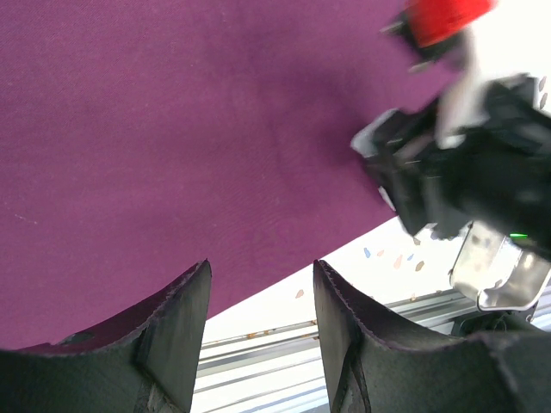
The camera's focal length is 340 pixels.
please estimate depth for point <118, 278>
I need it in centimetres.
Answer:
about 24.4 cm
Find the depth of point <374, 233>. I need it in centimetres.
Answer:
about 35.0 cm
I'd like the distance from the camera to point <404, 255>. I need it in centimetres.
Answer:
about 38.2 cm
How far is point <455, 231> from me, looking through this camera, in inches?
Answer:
about 8.2 in
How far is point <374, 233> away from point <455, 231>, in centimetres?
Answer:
about 14.2 cm
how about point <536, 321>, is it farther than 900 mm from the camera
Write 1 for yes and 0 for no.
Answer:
0
